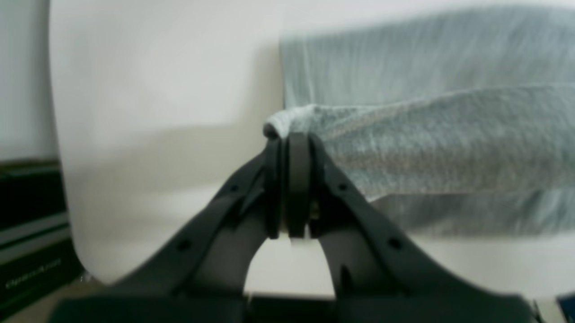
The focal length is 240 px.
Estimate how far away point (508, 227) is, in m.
0.161
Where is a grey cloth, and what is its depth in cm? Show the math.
Location: (432, 97)
Edge pixels: (421, 18), (421, 233)
Apparent size = 233 - 18 = 215 px
Physical size ≈ 15.2 cm
Depth = focal length * physical size / apparent size = 240 * 15.2 / 215 = 17.0 cm
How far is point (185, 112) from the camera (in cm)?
21.9
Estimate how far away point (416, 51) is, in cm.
17.3
